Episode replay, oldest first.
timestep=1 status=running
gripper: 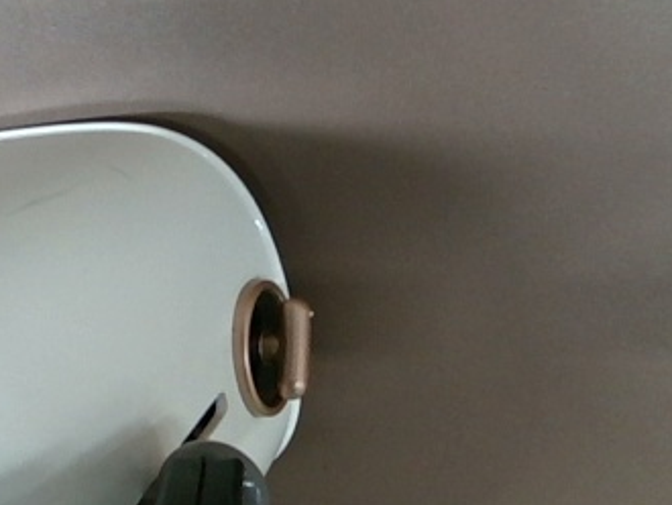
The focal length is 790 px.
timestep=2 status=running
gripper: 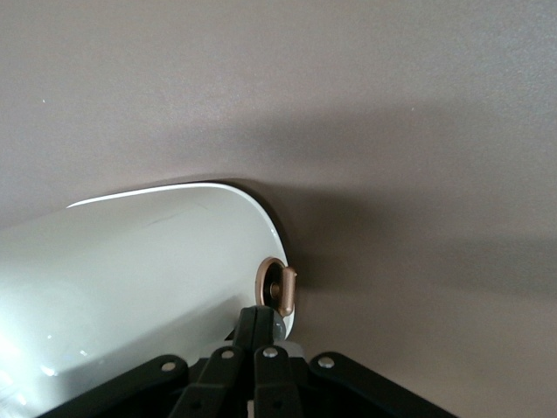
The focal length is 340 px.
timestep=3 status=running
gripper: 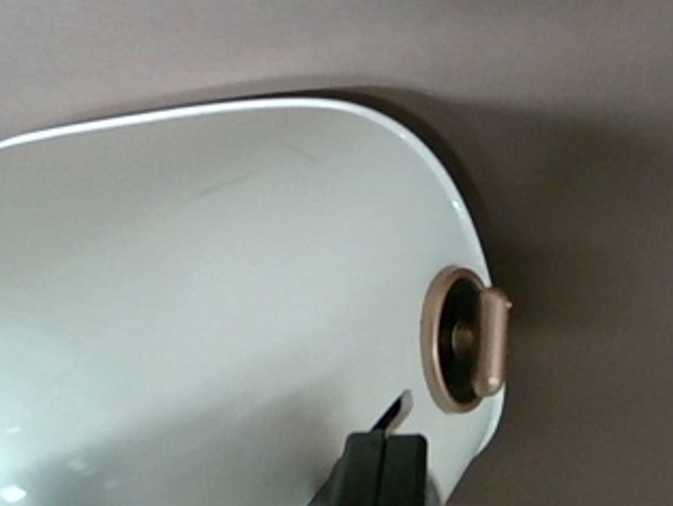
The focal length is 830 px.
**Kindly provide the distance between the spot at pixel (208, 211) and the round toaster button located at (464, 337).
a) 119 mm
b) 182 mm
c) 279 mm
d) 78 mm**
d

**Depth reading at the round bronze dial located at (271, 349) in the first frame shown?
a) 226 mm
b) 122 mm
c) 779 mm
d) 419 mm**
a

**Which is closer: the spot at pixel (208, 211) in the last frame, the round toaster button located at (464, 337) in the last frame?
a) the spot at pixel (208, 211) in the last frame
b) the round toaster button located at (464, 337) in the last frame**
a

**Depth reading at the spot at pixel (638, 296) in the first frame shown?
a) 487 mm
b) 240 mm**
b

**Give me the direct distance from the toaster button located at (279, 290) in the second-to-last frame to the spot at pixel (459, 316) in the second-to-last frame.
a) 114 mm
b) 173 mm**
a

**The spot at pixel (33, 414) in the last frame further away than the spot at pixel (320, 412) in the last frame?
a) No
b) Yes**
a

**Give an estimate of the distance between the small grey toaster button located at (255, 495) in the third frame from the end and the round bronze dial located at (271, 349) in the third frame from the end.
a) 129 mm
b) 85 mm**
b

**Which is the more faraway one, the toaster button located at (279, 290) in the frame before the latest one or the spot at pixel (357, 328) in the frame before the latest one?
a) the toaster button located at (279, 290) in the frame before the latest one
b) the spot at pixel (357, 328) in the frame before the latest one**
b

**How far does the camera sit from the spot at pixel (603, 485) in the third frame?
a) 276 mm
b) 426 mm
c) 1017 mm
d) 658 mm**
a

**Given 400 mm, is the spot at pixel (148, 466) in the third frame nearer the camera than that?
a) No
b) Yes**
b

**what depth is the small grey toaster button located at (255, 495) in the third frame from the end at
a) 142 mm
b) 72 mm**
a

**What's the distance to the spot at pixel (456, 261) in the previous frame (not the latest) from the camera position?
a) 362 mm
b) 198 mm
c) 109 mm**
b

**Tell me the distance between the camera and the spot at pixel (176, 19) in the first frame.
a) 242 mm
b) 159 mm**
a

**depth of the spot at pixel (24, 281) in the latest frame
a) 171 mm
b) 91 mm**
a

